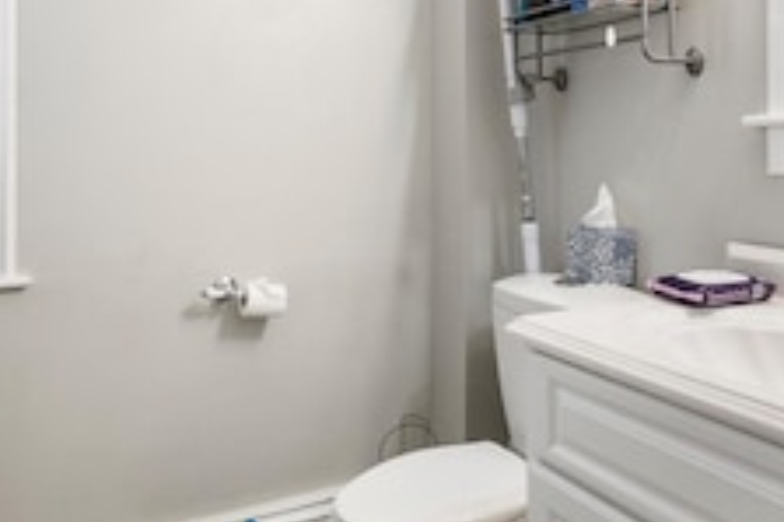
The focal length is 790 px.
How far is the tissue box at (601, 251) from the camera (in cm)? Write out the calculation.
Edges: (565, 255), (638, 255)
True size ~ 16.2 cm
Size in pixels = 638 - 565 = 73 px
Depth = focal length * true size / size in pixels = 790 * 16.2 / 73 = 175.3 cm
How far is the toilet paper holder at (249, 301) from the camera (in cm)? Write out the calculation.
Edges: (200, 297), (289, 300)
True size ~ 21.5 cm
Size in pixels = sqrt((289 - 200)**2 + (300 - 297)**2) = 89 px
Depth = focal length * true size / size in pixels = 790 * 21.5 / 89 = 190.8 cm
